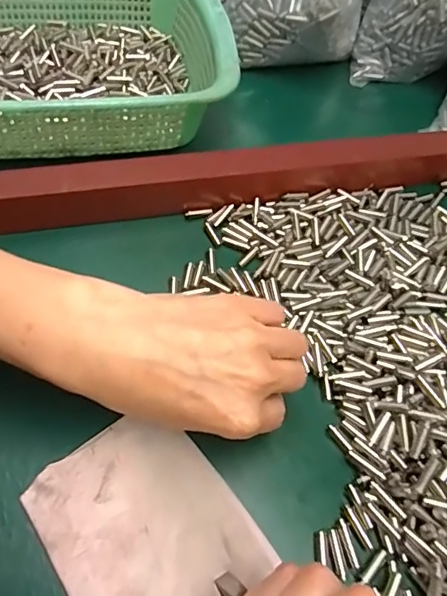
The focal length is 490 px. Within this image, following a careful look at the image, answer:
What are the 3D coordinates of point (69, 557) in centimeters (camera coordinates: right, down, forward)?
(-7.5, 12.2, 24.9)

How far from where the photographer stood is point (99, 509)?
0.261 meters

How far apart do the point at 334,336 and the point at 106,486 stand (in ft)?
0.530

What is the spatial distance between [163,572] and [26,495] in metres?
0.077

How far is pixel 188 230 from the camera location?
35.9cm

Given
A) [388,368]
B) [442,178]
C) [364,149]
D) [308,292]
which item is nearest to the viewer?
[388,368]

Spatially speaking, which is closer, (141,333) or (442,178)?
(141,333)

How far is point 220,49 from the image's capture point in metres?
0.361

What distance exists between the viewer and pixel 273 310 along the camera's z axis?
0.855 feet

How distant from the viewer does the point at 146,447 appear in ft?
0.905

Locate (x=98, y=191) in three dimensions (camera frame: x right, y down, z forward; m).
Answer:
(-0.087, -0.074, 0.324)

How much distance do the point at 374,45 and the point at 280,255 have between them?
0.875 ft

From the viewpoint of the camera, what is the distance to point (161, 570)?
0.252 meters

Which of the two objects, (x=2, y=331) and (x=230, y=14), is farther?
(x=230, y=14)

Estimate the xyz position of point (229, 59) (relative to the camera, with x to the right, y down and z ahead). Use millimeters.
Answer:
(4, -182, 352)

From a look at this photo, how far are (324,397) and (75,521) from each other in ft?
0.502

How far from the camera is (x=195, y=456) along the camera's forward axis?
0.279 meters

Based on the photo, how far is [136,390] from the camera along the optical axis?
0.221 meters

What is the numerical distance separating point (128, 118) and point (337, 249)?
0.594 feet

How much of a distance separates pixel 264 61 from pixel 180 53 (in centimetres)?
8.4

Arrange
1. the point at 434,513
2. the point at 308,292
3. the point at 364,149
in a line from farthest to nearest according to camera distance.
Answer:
the point at 364,149, the point at 308,292, the point at 434,513

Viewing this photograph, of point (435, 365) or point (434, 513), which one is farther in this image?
point (435, 365)

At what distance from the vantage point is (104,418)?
0.922 ft
